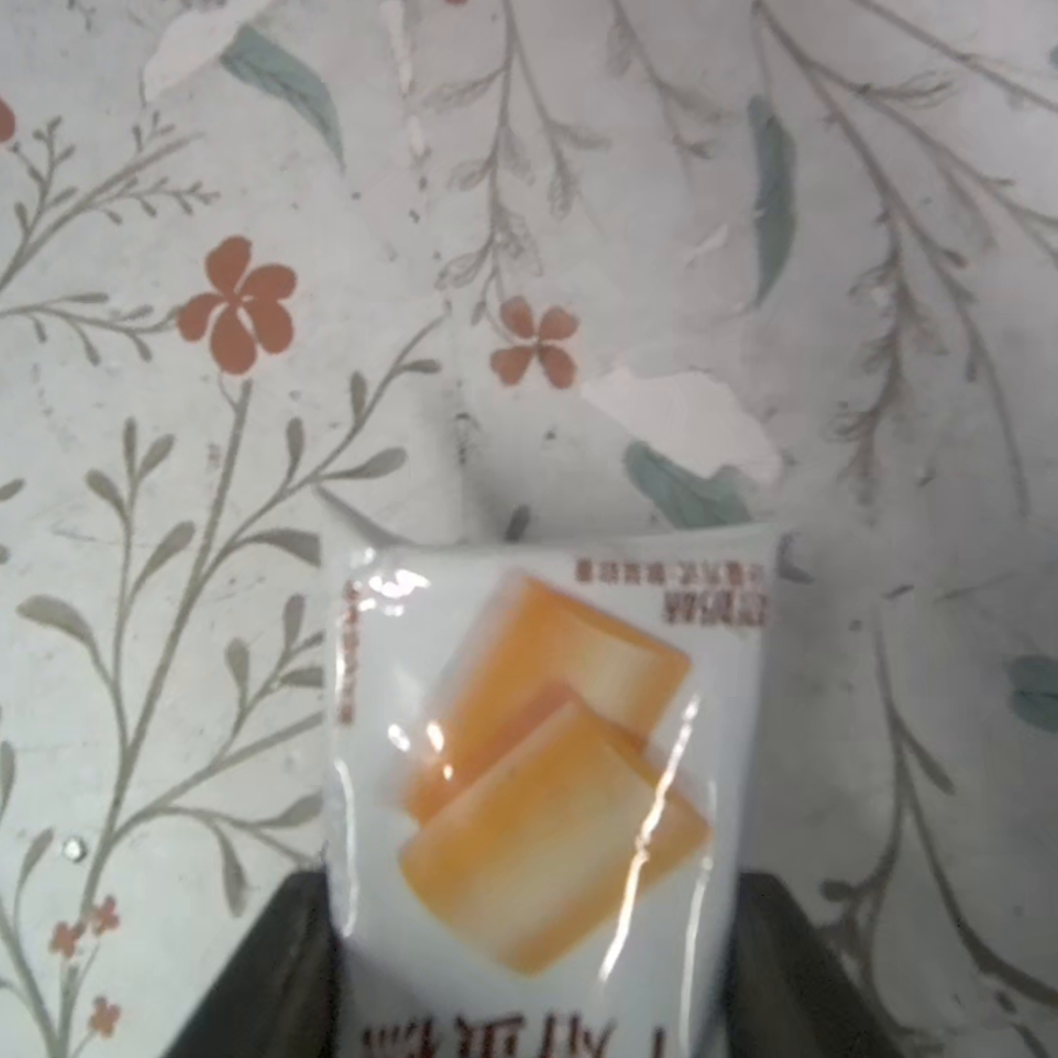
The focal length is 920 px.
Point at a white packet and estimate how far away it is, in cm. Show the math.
Position in the image: (545, 700)
Endpoints: (329, 878), (732, 892)
Span in pixels = √((732 - 329)² + (892 - 878)²) = 403 px
Real span ≈ 3.8 cm
Distance from the camera = focal length · real span / span in pixels = 920 · 3.8 / 403 = 8.7 cm
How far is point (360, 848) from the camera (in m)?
0.085
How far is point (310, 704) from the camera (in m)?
0.131
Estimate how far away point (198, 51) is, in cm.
15.5
